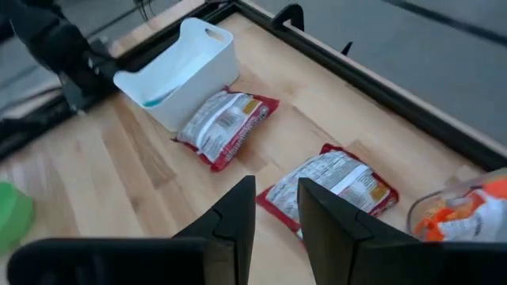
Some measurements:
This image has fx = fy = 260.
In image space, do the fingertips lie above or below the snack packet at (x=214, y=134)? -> below
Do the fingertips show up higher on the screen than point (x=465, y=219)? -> yes
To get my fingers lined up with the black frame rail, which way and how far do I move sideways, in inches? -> 7.9 in right
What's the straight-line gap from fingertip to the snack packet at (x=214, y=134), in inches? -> 11.4 in
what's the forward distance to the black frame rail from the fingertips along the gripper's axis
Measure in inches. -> 11.4 in
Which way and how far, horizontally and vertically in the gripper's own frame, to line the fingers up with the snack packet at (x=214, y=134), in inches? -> 2.8 in left; 2.6 in down
